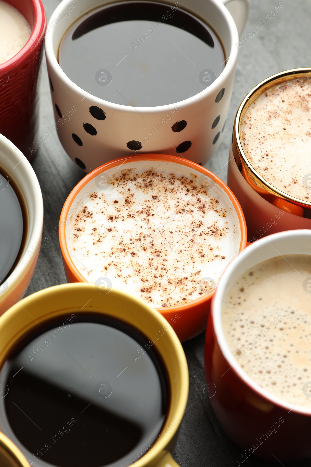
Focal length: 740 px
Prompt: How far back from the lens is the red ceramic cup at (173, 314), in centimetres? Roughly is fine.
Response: approx. 33 centimetres

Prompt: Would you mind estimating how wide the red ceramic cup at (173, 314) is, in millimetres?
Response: approx. 91 millimetres

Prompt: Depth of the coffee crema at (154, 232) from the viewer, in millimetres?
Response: approx. 364 millimetres

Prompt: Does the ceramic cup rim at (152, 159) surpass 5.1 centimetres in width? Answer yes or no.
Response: yes

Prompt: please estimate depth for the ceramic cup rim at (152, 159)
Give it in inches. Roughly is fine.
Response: approx. 15 inches

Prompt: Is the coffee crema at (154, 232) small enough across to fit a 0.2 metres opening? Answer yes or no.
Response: yes

